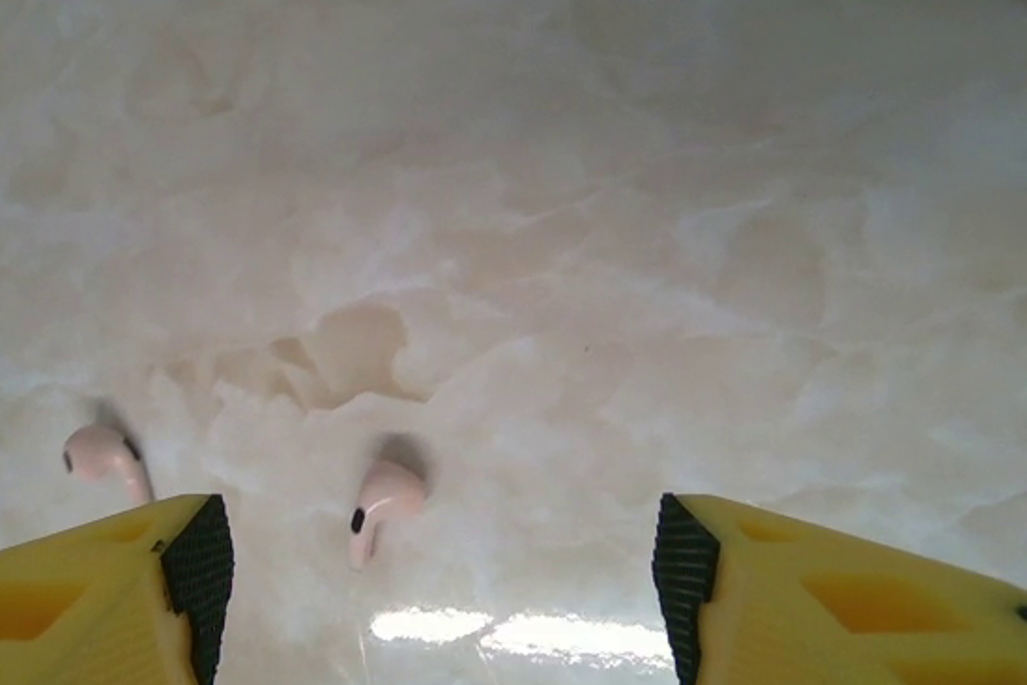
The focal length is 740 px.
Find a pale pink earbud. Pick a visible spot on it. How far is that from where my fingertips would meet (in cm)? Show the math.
Where the fingertips would meet: at (445, 531), depth ≈ 9.3 cm
Pale pink earbud: at (96, 451), depth ≈ 20.9 cm
Ahead = object depth − fingertip depth = 20.9 − 9.3 = 11.6 cm
Right of the fingertips ≈ -9.9 cm
Down from the fingertips ≈ 2.2 cm
Total distance = √(ahead² + right² + down²) = √(11.6² + (-9.9)² + 2.2²) = 15.4 cm
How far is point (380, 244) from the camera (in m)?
0.19
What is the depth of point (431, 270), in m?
0.18
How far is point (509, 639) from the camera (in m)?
0.18
